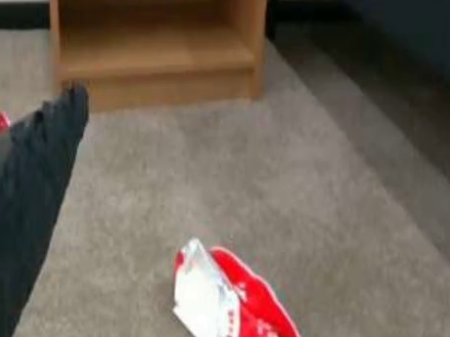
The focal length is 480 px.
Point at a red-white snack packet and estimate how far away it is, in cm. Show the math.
Position in the image: (226, 305)
Opposite edges: (193, 333), (263, 279)
Span in the image = √((263 - 193)² + (333 - 279)²) = 88 px
Physical span ≈ 10.0 cm
Depth = focal length × physical span / span in the image = 480 × 10.0 / 88 = 54.5 cm
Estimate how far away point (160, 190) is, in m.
0.739
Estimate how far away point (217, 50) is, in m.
0.973
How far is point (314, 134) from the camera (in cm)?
91.6
